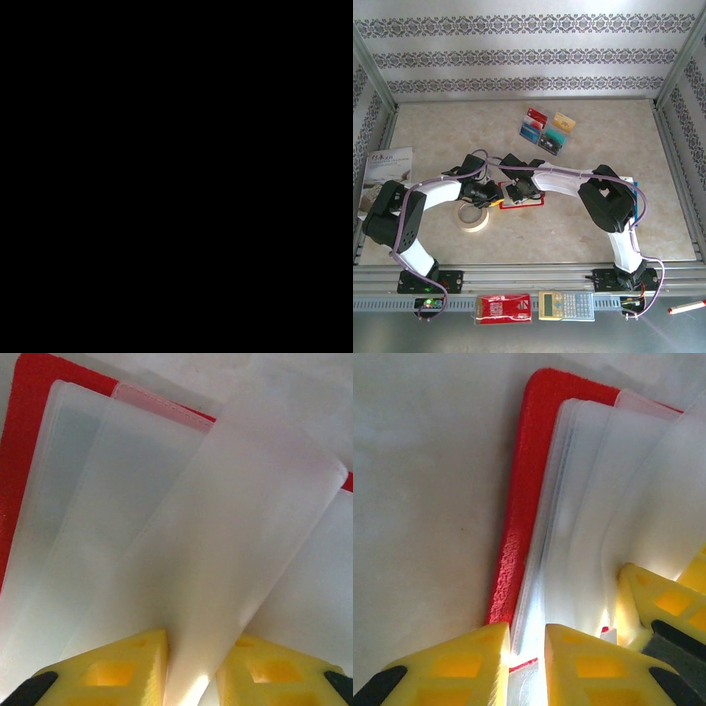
> How far is it, along the gripper's heading, from the fingertips to the red cover at (6, 485)? Measure in centimeters. Format: JSON
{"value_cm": 1.5}
> Compute the lateral displacement of the red cover at (6, 485) from the center of the fingertips. Measure in centimeters. Format: JSON Count right as positive.
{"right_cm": -5.6}
> Which one, up or down in the camera frame, makes the tool point straight at the red cover at (6, 485)? Format: JSON
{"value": "up"}
